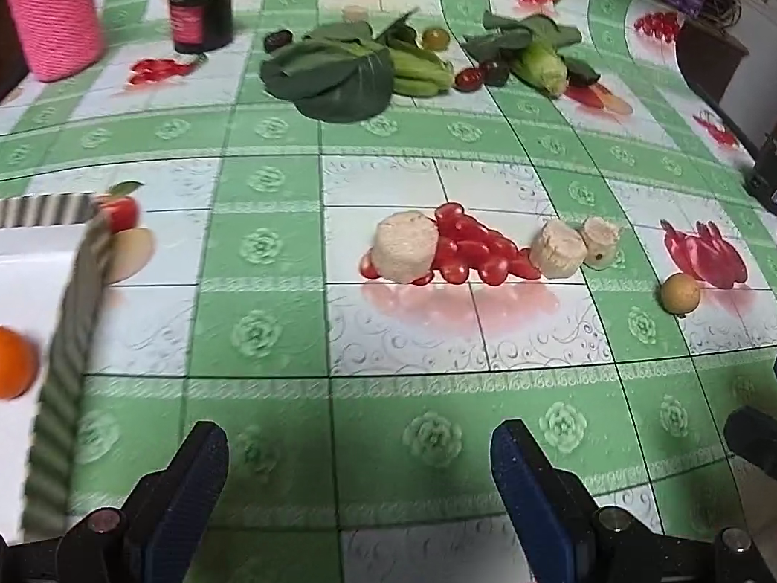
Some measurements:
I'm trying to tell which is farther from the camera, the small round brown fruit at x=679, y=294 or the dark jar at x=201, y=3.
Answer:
dark jar
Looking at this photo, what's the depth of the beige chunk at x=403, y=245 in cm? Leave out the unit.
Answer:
19.9
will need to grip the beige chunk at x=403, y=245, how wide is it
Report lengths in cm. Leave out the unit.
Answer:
2.8
